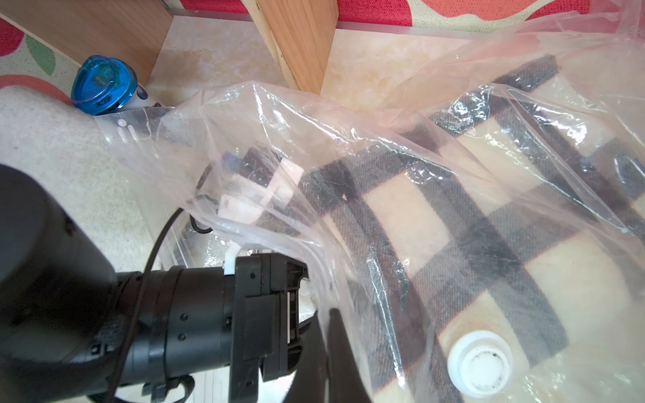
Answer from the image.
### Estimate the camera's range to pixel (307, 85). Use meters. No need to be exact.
Close to 0.32m.

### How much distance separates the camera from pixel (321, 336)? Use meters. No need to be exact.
0.08m.

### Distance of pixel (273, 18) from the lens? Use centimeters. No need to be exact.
It's roughly 21cm from the lens.

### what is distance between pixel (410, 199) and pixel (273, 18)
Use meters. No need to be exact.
Around 0.21m.

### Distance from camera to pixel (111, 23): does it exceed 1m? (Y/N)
N.

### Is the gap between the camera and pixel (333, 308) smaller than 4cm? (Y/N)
N.

